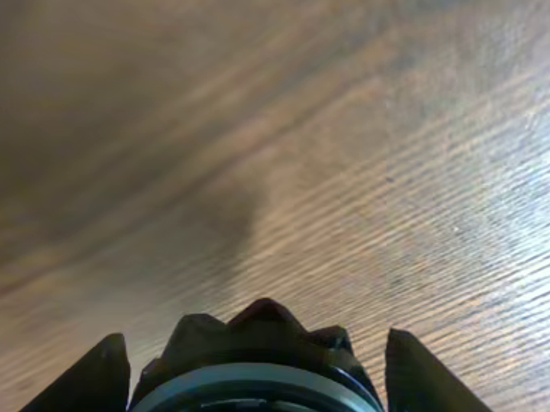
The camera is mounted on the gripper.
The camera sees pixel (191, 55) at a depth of 0.131 m.
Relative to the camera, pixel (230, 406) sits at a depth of 0.075 m.
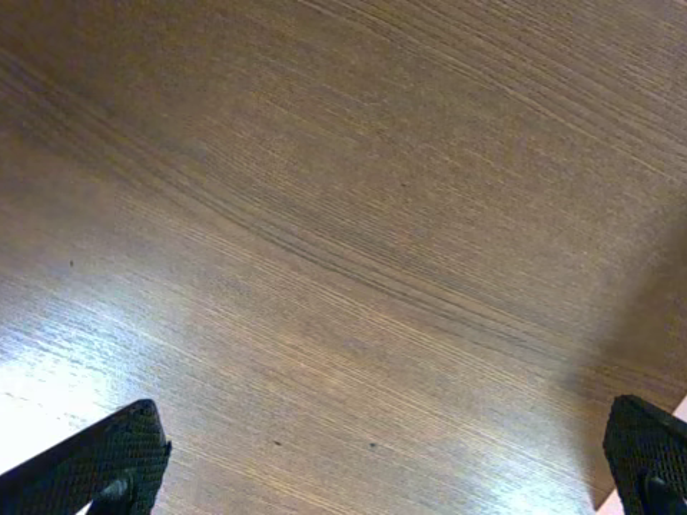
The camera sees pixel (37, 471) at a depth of 0.069 m.
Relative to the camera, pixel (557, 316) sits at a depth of 0.326 m.
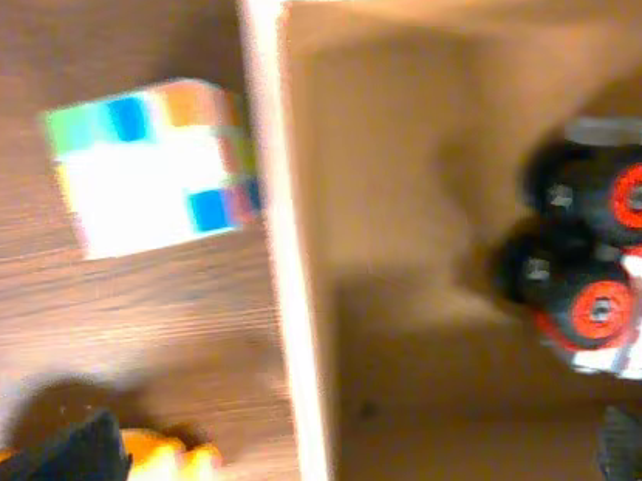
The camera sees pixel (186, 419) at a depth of 0.271 m.
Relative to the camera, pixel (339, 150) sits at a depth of 0.239 m.
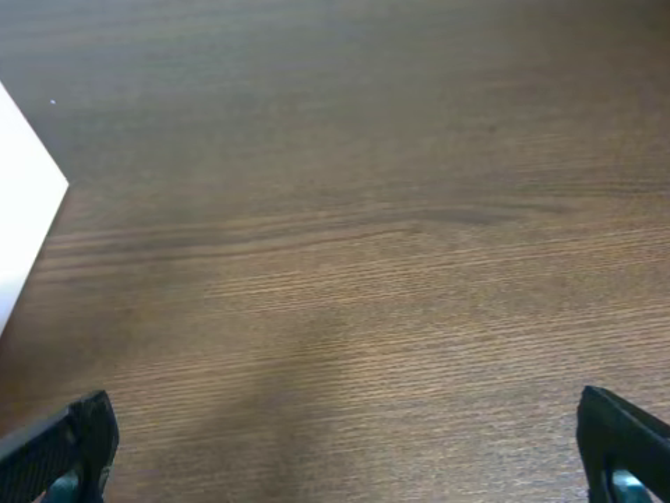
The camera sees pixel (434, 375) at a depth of 0.218 m.
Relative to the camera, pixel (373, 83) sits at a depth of 0.368 m.
